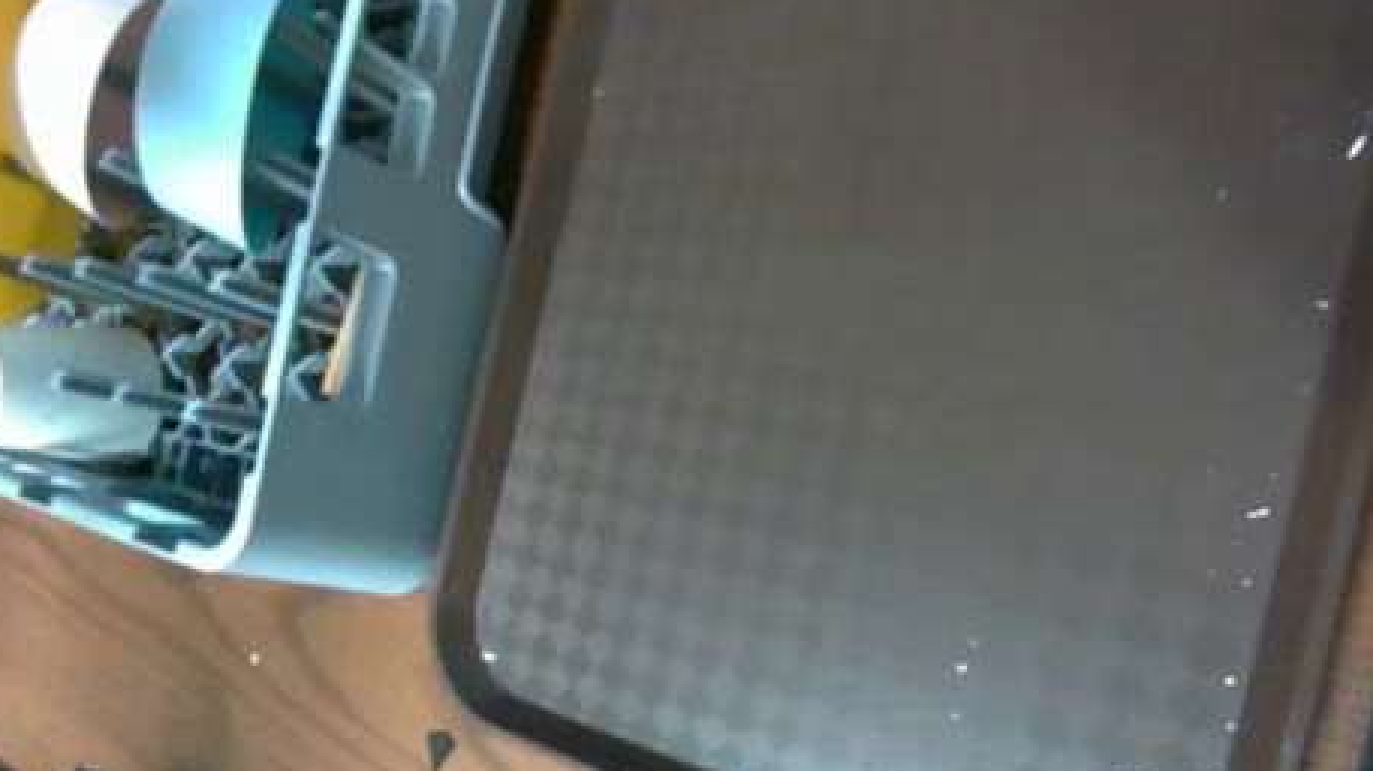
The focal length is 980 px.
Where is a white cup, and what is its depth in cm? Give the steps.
Position in the image: (7, 414)
Endpoints: (51, 326), (51, 453)
Span in the image = 453 − 326 = 127 px
Real span ≈ 6.4 cm
Depth = focal length × real span ÷ span in the image = 980 × 6.4 ÷ 127 = 49.4 cm
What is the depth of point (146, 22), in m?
0.433
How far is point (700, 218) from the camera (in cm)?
37.9
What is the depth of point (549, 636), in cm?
39.6
